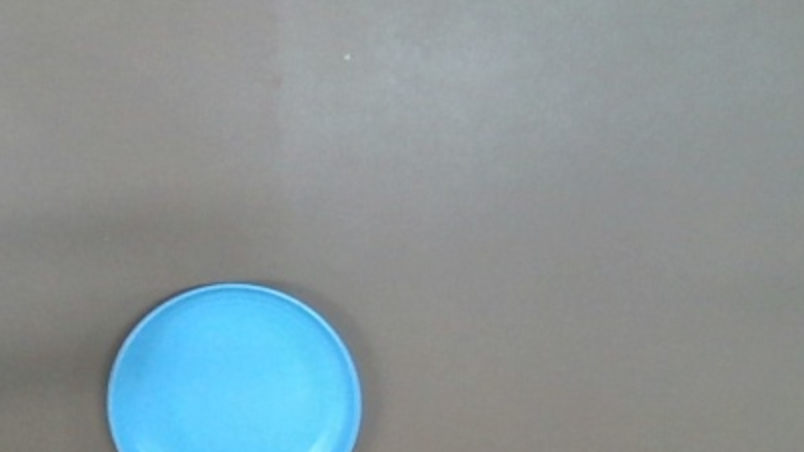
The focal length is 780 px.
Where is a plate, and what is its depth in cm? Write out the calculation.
Pixel: (233, 393)
Endpoints: (109, 404), (361, 404)
Apparent size = 361 − 109 = 252 px
Physical size ≈ 20.2 cm
Distance = focal length × physical size / apparent size = 780 × 20.2 / 252 = 62.5 cm
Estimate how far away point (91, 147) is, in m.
0.60
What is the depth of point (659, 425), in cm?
64.9
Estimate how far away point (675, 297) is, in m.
0.63
